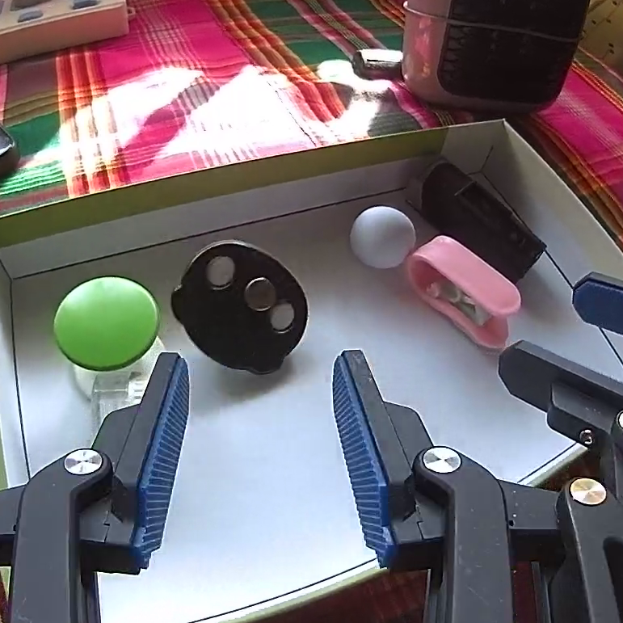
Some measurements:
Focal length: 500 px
If the power strip at (x=81, y=12) gets picked up only if it is not farther from the camera than the white ball at (x=381, y=238), does the power strip at (x=81, y=12) get picked up? Return JSON. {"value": "no"}
Explaining to a person looking back at the camera: is the power strip at (x=81, y=12) on their right or left relative to the white ball at (x=381, y=238)? Return JSON. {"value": "right"}
If I put my fingers on the left side of the power strip at (x=81, y=12), from the camera's view, are they between the power strip at (x=81, y=12) and the white ball at (x=381, y=238)? Return JSON. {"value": "no"}
